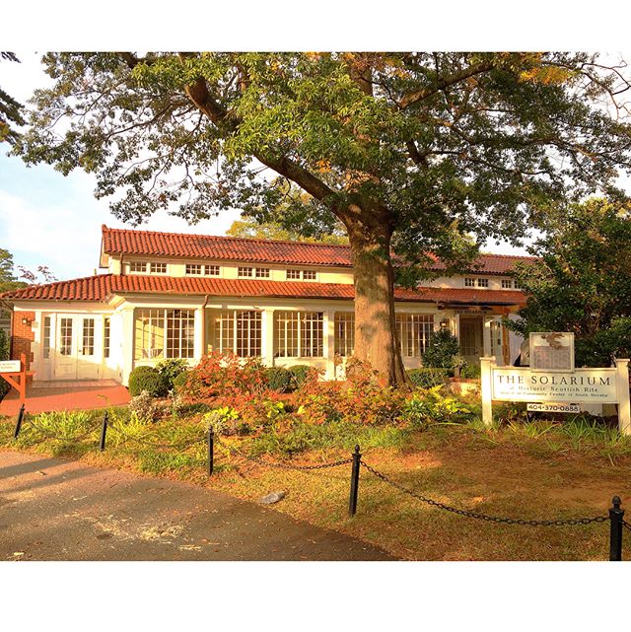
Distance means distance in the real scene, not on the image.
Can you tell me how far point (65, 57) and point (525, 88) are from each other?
34.0 feet

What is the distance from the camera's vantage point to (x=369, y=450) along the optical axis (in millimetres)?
7207

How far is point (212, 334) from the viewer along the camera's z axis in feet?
60.8

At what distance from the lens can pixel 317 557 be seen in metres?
4.02

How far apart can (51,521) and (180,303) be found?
11190 millimetres

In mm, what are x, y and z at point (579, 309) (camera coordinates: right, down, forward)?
(4634, -121, 8352)

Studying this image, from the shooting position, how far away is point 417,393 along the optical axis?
902 centimetres

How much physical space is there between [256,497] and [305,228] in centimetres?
919

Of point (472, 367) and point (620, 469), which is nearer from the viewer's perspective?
point (620, 469)

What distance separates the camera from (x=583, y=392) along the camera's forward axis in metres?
7.54

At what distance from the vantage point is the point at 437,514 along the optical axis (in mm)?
4723

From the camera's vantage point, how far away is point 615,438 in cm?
702

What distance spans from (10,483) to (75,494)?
3.87ft

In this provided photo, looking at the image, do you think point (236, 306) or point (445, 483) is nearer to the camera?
point (445, 483)

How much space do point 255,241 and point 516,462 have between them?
1611 centimetres

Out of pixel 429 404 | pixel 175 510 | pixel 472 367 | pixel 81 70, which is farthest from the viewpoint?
pixel 472 367

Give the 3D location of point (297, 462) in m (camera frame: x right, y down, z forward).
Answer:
(-0.26, 2.07, 6.71)

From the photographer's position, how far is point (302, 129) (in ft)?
22.7

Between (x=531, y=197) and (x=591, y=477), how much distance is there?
22.7 ft

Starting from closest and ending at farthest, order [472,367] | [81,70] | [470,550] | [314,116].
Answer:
1. [470,550]
2. [314,116]
3. [81,70]
4. [472,367]

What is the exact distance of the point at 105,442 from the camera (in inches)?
313

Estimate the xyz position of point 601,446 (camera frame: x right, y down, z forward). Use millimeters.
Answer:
(4209, 1912, 6984)

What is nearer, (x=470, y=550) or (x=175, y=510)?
(x=470, y=550)
